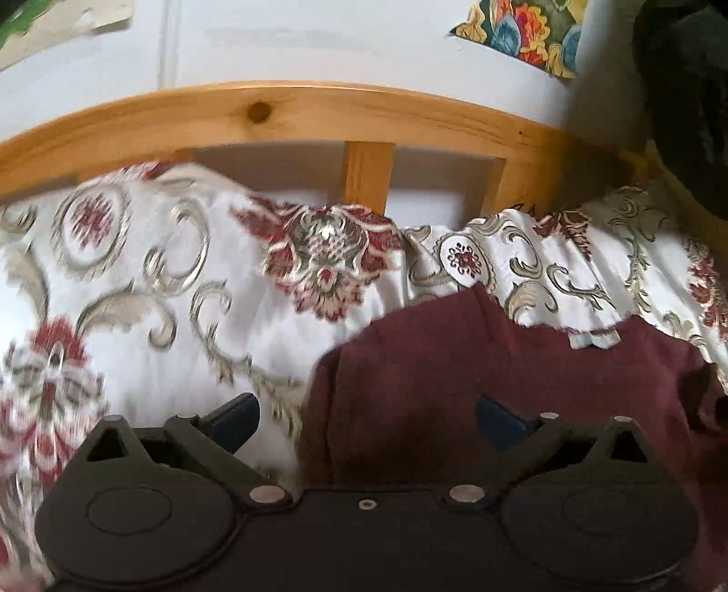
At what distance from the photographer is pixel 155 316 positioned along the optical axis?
0.19 metres

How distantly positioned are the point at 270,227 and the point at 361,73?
0.20 metres

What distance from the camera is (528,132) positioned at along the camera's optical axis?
12.73 inches

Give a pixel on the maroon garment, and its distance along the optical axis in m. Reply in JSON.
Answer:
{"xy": [500, 374], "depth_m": 0.209}

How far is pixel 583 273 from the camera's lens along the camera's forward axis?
0.30 m

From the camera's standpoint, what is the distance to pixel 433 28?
277 millimetres

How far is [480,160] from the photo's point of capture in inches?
14.10

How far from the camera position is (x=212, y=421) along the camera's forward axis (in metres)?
0.10

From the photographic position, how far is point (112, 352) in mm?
162

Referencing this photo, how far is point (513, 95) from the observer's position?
35.6cm

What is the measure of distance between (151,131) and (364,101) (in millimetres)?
186

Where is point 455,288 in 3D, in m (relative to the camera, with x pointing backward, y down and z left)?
(-0.264, -0.021, -0.069)

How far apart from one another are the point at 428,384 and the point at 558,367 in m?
0.11

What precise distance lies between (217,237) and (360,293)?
12.0cm

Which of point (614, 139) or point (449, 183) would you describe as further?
point (614, 139)

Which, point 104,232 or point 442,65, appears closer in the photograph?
point 104,232

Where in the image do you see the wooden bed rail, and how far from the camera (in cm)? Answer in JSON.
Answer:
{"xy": [281, 114], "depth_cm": 24.4}

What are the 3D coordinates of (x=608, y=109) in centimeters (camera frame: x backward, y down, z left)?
(-39.8, -35.5, -41.7)

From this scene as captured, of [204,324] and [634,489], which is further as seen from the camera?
[204,324]
